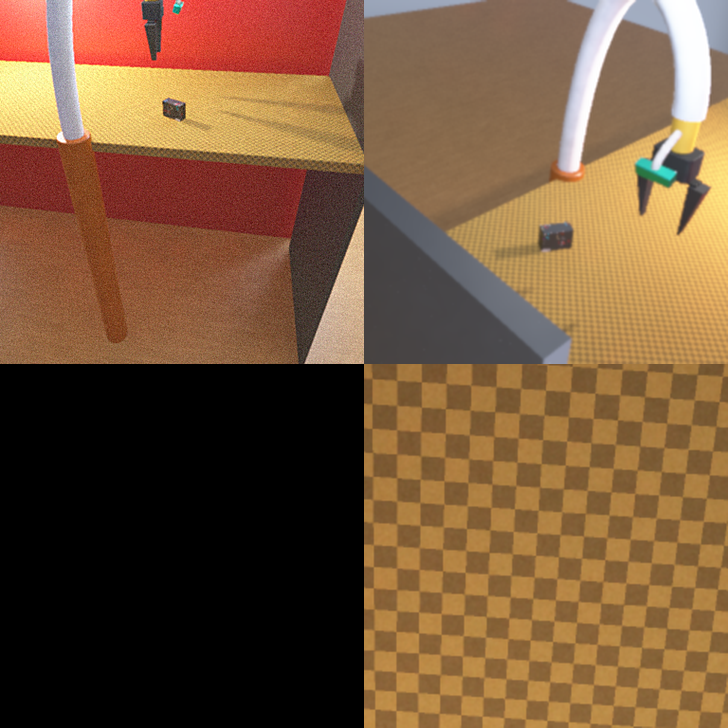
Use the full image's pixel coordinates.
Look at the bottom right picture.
At what distance from the camera does point column 394, row 686 appear in cm?
Around 28.8 cm

Give the depth of point column 518, row 628 relative to the camera. Report lengths in cm.
Around 27.9 cm

Depth estimate for point column 647, row 562, please. Report lengths in cm.
Around 27.0 cm

What's the range from the camera to point column 451, row 706 in cm?
Around 29.0 cm

I'm wondering how far point column 394, row 686 is from point column 518, row 628. Report lengths in cm.
Around 5.6 cm

Say the depth of point column 433, row 672. Report lengths in cm.
Around 28.5 cm

